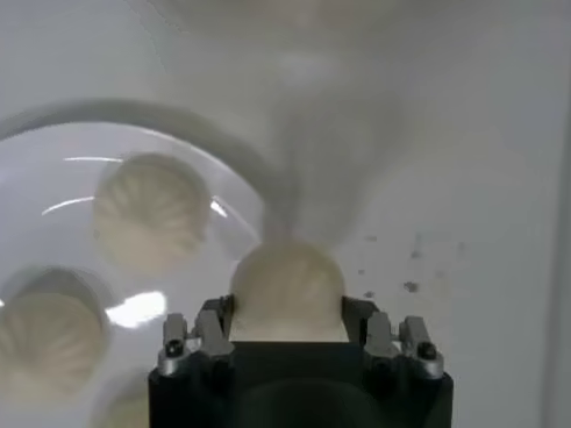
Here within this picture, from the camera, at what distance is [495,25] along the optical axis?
42.2cm

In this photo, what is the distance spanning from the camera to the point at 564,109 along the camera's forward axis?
439 mm

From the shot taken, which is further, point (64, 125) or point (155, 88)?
point (155, 88)

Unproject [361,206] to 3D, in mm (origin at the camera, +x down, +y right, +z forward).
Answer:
(-8, 75, 386)

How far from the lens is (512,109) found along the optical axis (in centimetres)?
42.6

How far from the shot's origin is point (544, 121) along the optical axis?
17.09 inches

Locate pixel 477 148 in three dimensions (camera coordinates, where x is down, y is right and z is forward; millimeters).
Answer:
(-71, 206, 418)

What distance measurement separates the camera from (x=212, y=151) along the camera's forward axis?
0.350m

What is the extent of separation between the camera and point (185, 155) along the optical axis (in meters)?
0.326

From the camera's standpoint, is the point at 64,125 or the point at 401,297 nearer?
the point at 64,125

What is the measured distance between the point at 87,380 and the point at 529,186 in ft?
1.605

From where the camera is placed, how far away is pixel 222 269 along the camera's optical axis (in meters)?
0.347

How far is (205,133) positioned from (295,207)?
11.0 centimetres

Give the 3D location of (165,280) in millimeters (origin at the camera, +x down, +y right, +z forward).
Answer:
(60, -108, 338)

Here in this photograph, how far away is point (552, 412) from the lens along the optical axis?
0.440m

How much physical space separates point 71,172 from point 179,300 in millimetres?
143

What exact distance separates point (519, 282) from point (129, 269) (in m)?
0.408

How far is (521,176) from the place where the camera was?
16.86 inches

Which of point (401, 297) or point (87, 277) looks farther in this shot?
point (401, 297)

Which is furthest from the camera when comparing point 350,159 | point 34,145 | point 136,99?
point 350,159

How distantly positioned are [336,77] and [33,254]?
32.1cm

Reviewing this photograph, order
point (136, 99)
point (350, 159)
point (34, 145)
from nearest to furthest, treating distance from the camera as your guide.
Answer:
point (34, 145)
point (136, 99)
point (350, 159)

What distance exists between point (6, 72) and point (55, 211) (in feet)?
0.405
